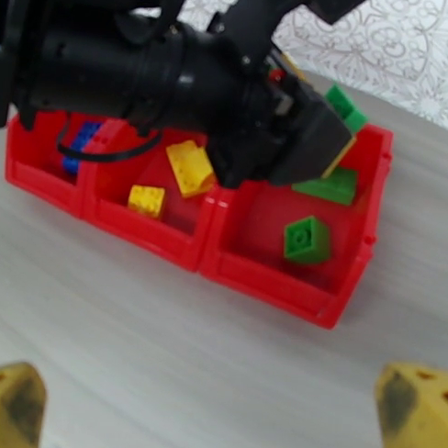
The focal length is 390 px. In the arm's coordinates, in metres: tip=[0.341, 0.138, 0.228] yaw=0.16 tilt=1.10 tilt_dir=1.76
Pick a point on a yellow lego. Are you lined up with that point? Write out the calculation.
Yellow lego: at (144, 199)
Spot straight below the gripper: (232, 422)
Error right in the picture ~ -0.078 m
Error up in the picture ~ 0.198 m
Picture right, in the arm's axes = (cos(yaw), sin(yaw)) = (cos(0.16), sin(0.16)) = (0.987, 0.159)
Picture up, in the arm's axes = (-sin(yaw), cos(yaw)) = (-0.159, 0.987)
Move = error right * picture right + error up * picture up = -0.078 * (0.987, 0.159) + 0.198 * (-0.159, 0.987) = (-0.108, 0.183) m
New position = tip + move = (0.341, 0.138) + (-0.108, 0.183) = (0.233, 0.321) m
Length of the move = sqrt((-0.108)**2 + 0.183**2) = 0.212 m
Lined up (within 0.02 m)? 0.212 >= 0.02, so no
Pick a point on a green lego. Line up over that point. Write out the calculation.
Green lego: at (305, 236)
Spot straight below the gripper: (232, 422)
Error right in the picture ~ 0.066 m
Error up in the picture ~ 0.154 m
Picture right, in the arm's axes = (cos(yaw), sin(yaw)) = (cos(0.16), sin(0.16)) = (0.987, 0.159)
Picture up, in the arm's axes = (-sin(yaw), cos(yaw)) = (-0.159, 0.987)
Move = error right * picture right + error up * picture up = 0.066 * (0.987, 0.159) + 0.154 * (-0.159, 0.987) = (0.041, 0.162) m
New position = tip + move = (0.341, 0.138) + (0.041, 0.162) = (0.382, 0.300) m
Length of the move = sqrt(0.041**2 + 0.162**2) = 0.167 m
Lined up already (within 0.02 m)? 0.167 >= 0.02, so no
